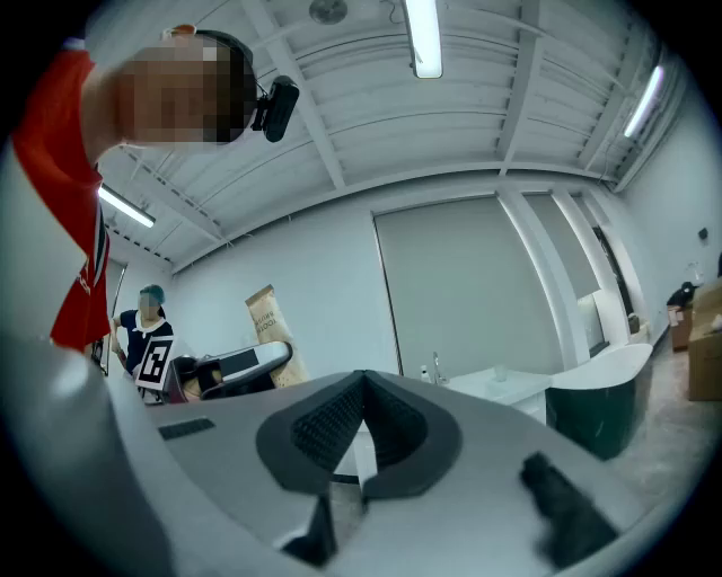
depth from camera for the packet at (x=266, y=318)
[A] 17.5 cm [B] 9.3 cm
[A]
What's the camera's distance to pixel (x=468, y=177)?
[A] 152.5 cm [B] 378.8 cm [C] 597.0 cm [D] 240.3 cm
[A]
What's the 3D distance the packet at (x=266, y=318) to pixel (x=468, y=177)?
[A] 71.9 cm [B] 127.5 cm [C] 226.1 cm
[C]
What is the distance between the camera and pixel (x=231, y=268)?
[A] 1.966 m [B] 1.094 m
[A]
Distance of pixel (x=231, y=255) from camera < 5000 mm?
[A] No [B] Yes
[B]
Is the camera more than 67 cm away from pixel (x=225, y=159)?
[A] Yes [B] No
[A]
